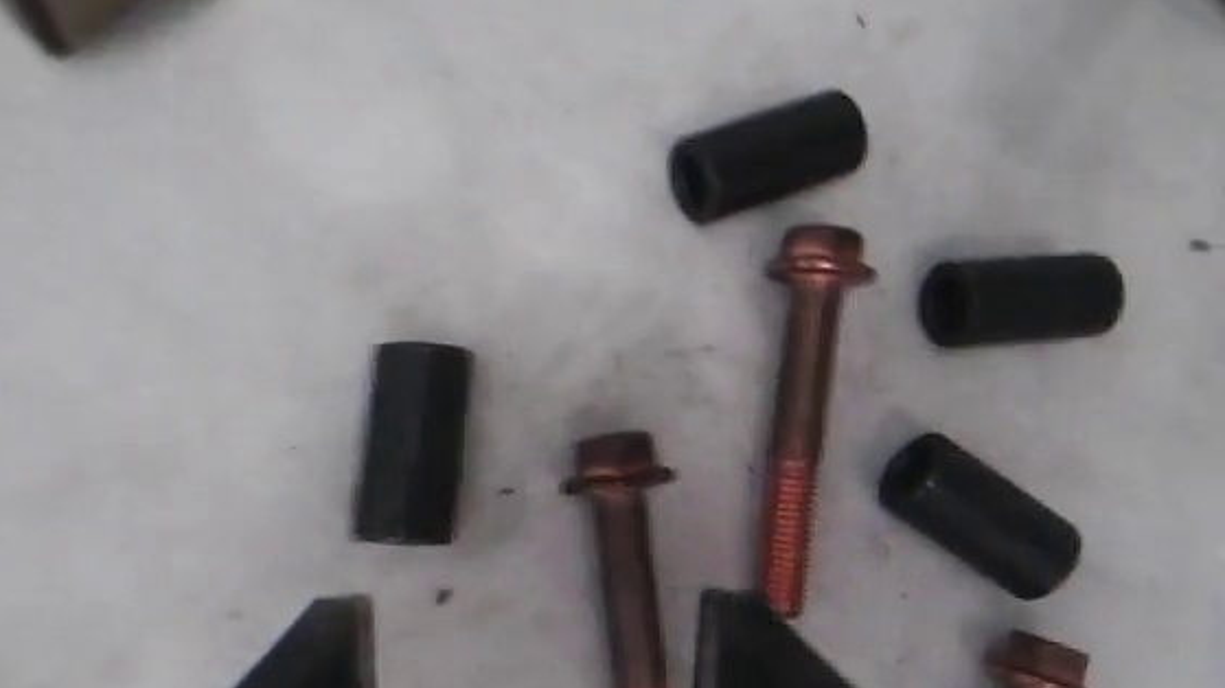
Where in the image do you see a sleeve, and how far from the camera (in millimeters)?

(410, 443), 187 millimetres

Find a bolt. Give the pixel, then the depth in millimeters.

(623, 636), 194 millimetres

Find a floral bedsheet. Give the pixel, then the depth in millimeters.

not in frame

